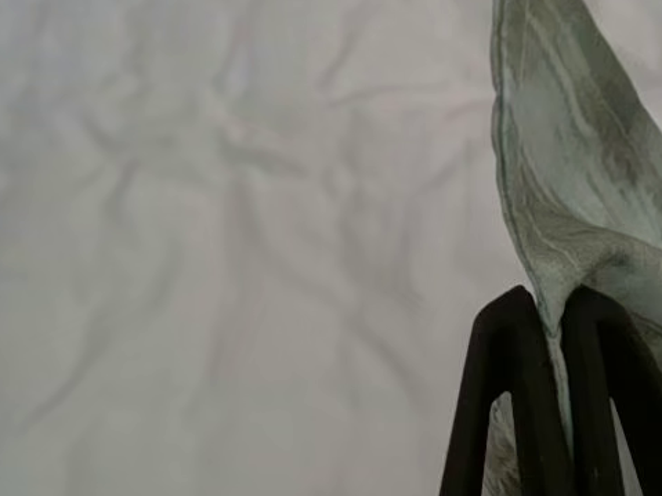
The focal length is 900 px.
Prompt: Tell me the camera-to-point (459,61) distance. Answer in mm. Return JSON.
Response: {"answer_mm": 533}

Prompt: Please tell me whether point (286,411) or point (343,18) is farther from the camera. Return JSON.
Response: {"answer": "point (343,18)"}

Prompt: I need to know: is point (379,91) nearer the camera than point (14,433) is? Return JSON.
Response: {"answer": false}

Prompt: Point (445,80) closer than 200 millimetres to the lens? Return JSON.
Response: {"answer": false}

